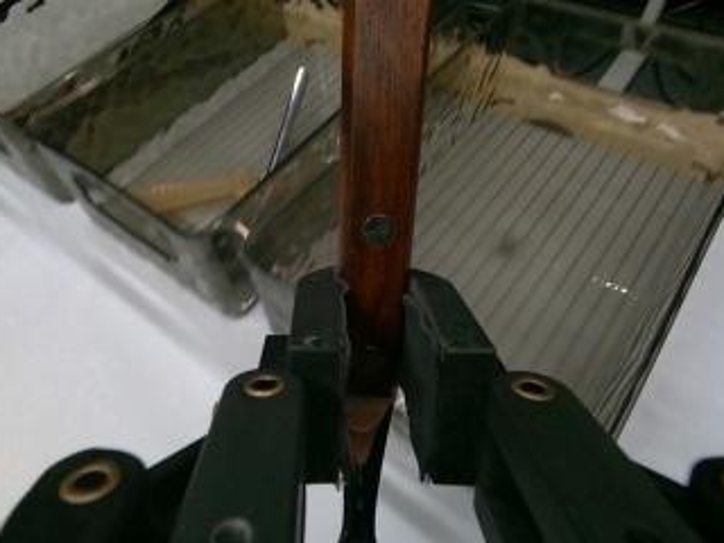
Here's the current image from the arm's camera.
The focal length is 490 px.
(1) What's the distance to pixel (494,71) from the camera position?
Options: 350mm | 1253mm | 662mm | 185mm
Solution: 350mm
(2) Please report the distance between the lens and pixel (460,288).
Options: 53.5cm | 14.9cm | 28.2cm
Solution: 28.2cm
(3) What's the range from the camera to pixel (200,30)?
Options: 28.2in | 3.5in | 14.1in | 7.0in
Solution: 14.1in
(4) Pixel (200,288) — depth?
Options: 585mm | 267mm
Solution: 267mm
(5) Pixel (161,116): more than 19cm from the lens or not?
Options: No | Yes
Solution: Yes
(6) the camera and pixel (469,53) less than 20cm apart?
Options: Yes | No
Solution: No
